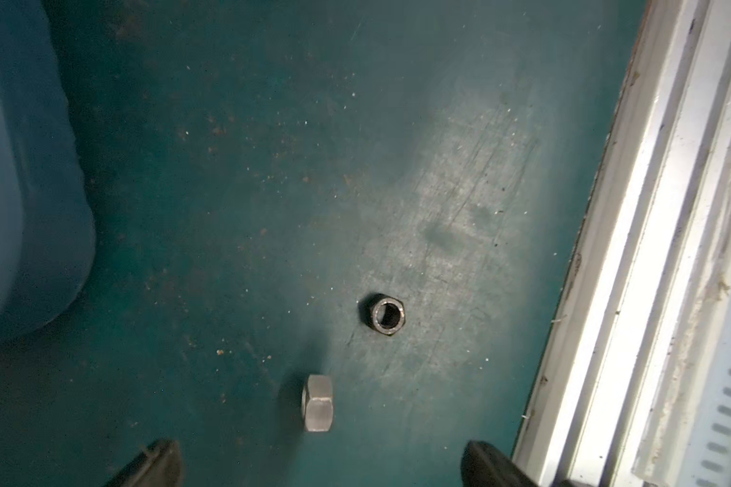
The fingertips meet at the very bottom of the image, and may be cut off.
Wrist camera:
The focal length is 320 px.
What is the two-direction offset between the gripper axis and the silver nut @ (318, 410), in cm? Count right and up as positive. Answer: -0.2, -2.5
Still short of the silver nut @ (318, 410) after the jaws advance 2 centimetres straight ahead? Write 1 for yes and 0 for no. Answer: 1
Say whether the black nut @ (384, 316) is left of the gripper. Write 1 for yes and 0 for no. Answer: 0
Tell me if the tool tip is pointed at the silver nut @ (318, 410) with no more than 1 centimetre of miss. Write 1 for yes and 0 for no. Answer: 0
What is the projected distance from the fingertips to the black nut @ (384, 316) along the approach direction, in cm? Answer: 7.8
